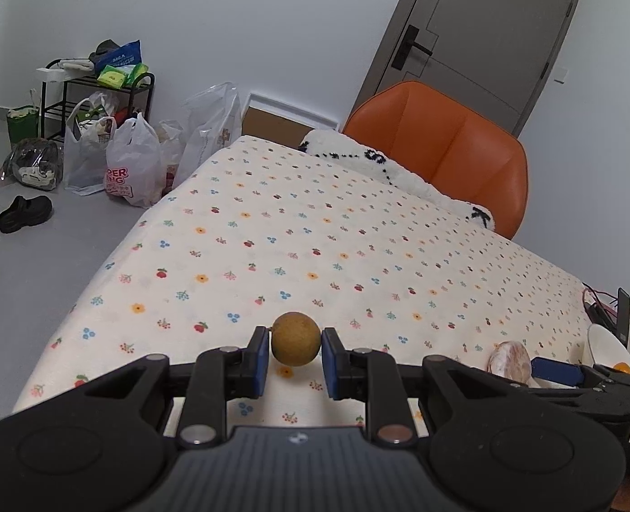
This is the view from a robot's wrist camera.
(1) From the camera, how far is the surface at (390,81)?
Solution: 1433 millimeters
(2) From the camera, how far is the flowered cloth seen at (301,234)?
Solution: 287 millimeters
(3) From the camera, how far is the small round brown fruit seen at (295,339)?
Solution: 147 millimeters
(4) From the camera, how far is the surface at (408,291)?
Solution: 280 millimeters
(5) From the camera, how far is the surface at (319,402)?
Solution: 168 millimeters
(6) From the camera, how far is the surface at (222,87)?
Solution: 1269 millimeters
